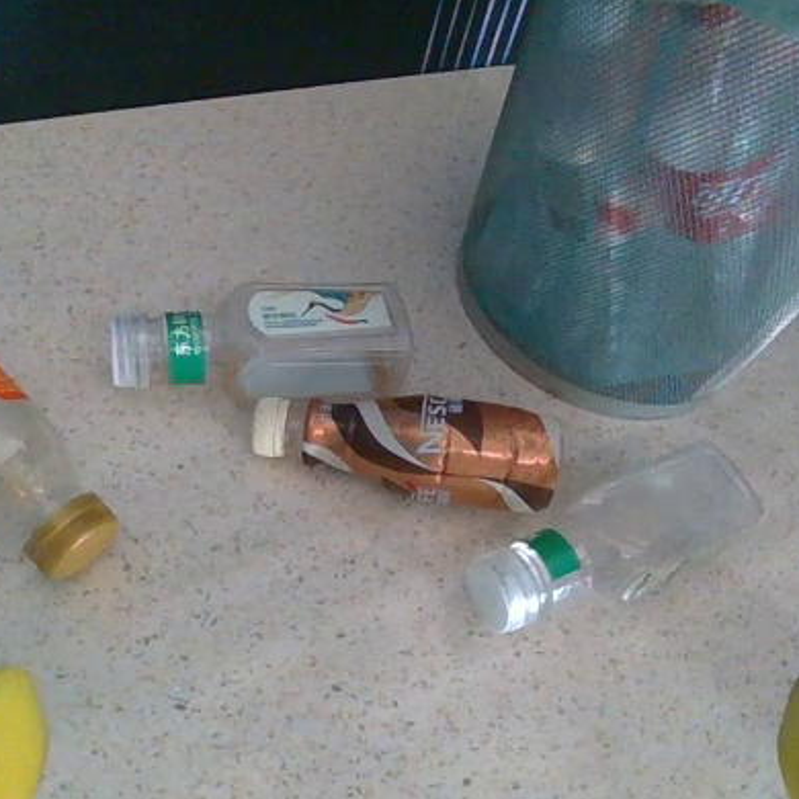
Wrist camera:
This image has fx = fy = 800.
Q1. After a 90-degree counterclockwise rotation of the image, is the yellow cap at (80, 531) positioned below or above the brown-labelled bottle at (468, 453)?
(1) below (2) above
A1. 1

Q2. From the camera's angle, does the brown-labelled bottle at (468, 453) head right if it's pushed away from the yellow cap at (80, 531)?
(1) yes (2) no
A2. 1

